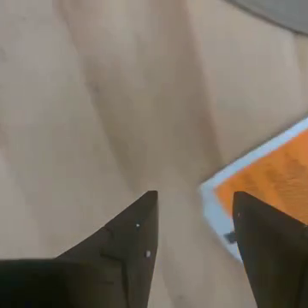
Q: How far should the end effector advance along its axis to be level with the orange sachet at column 303, row 175? Roughly is fine.
A: Approximately 3 cm.
Q: Does reaching the orange sachet at column 303, row 175 mean moving the hand left or right?
A: Right.
